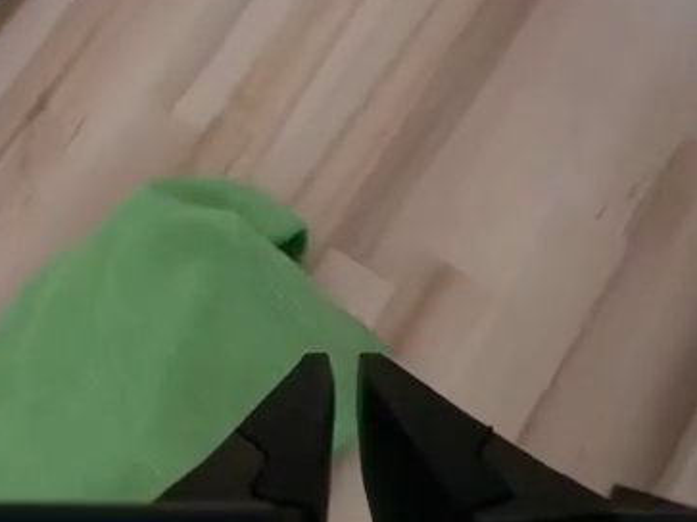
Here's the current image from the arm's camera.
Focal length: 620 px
Check whether the camera can see a green cloth. Return a boolean.
true
Seen from the camera, which is farther off, pixel (194, 430) or pixel (592, 47)?
pixel (592, 47)
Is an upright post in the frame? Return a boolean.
false
What's the camera's distance to pixel (373, 150)?
approximately 35.7 centimetres
